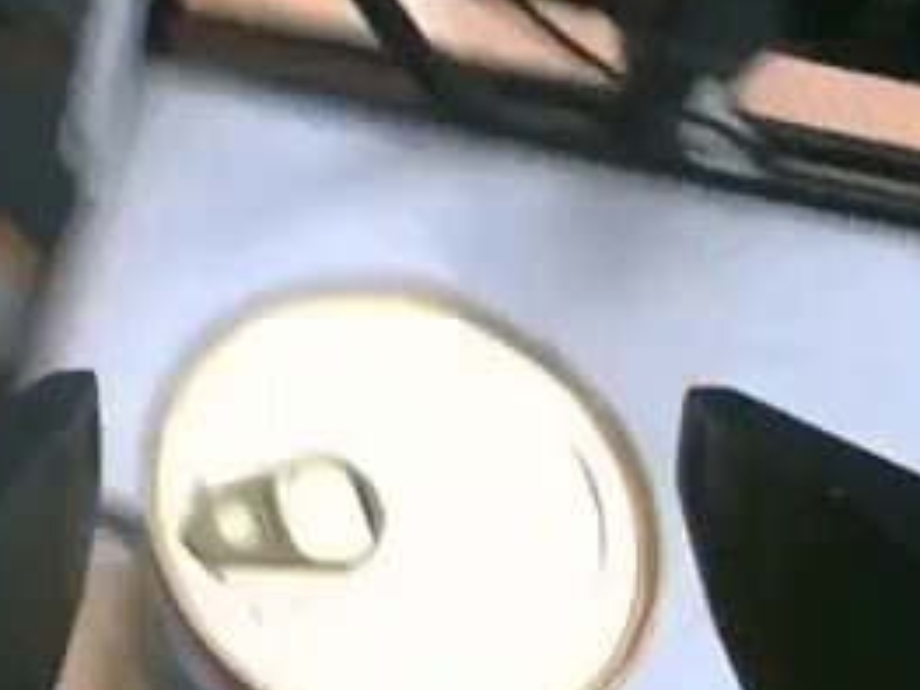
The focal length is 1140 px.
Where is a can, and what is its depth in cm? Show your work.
Position in the image: (404, 523)
Opposite edges: (152, 567), (659, 567)
Size in the image = 659 - 152 = 507 px
Actual size: about 8.3 cm
Depth = focal length * actual size / size in the image = 1140 * 8.3 / 507 = 18.7 cm
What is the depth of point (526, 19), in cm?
91.0
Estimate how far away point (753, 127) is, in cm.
85.1
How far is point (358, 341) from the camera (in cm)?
20.2
